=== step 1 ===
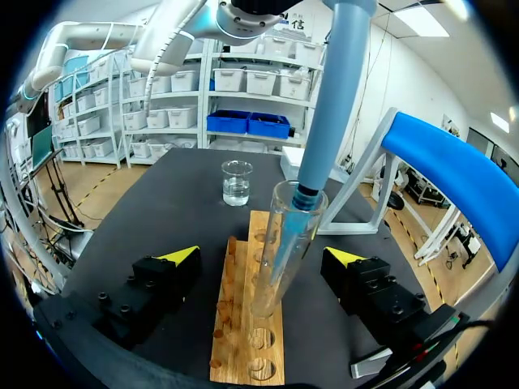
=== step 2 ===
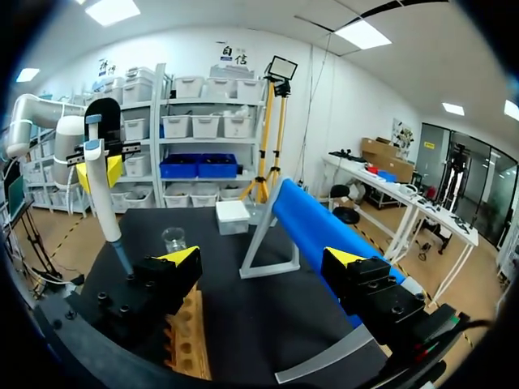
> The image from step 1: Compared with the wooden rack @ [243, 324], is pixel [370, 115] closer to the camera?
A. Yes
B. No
B
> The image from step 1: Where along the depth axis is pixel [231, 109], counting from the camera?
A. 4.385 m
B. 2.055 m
B
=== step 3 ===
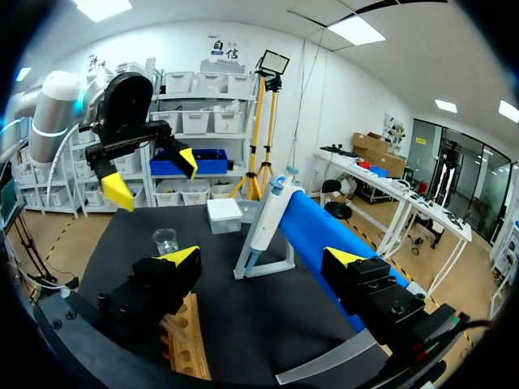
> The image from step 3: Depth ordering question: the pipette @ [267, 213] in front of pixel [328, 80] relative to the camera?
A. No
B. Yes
B
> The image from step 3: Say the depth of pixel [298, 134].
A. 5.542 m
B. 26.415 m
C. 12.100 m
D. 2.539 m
D
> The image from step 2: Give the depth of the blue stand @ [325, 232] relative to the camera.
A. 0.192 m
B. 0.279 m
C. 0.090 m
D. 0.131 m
A
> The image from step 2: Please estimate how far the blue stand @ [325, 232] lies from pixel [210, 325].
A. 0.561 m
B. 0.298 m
B
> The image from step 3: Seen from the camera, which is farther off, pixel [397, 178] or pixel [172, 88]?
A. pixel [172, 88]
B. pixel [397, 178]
B
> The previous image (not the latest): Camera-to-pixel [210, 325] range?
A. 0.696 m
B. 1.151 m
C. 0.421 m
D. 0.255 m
D
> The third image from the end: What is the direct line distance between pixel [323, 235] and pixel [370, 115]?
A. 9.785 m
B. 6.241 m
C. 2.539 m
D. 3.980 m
C
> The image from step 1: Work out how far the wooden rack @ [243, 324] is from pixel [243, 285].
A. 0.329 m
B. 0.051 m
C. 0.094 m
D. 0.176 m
C
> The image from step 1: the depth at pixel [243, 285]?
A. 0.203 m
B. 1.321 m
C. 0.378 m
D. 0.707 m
A
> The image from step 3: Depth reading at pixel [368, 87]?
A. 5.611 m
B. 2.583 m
B
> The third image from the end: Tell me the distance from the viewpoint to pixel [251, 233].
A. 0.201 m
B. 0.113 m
A
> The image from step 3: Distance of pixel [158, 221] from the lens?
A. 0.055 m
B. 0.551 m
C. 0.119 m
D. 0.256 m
B
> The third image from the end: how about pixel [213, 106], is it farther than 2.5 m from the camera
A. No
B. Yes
A
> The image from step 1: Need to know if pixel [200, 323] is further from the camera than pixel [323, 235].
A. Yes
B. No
B
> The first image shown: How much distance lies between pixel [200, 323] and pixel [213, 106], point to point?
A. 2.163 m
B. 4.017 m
A
